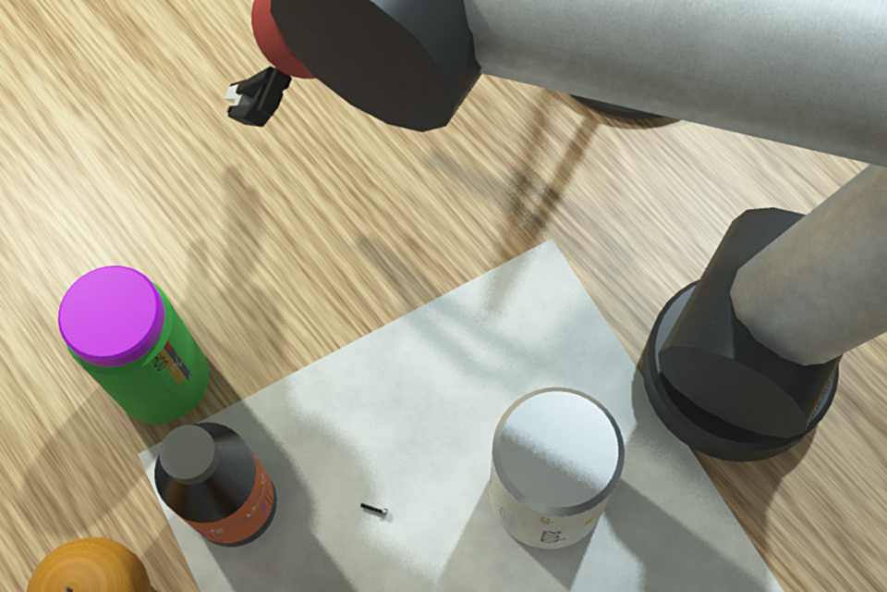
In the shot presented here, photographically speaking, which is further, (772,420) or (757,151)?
(757,151)

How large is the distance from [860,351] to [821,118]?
0.392m

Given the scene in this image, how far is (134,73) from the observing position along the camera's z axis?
2.838 feet

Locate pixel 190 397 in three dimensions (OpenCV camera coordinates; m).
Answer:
(-0.165, 0.066, 0.740)

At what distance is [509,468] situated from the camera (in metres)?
0.628

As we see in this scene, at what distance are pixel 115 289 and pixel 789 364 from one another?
383 mm

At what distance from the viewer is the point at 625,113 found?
82.8cm

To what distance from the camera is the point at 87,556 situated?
0.664 m

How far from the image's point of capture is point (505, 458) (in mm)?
630

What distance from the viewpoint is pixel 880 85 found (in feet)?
1.307

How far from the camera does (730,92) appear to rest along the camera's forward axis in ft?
1.395

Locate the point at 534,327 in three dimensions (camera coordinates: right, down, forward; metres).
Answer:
(0.062, 0.022, 0.777)

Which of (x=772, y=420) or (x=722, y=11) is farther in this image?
(x=772, y=420)

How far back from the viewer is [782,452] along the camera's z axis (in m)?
0.734

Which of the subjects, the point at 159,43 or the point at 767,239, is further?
the point at 159,43

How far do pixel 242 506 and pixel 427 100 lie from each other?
291mm

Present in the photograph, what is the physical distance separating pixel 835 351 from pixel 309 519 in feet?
1.121
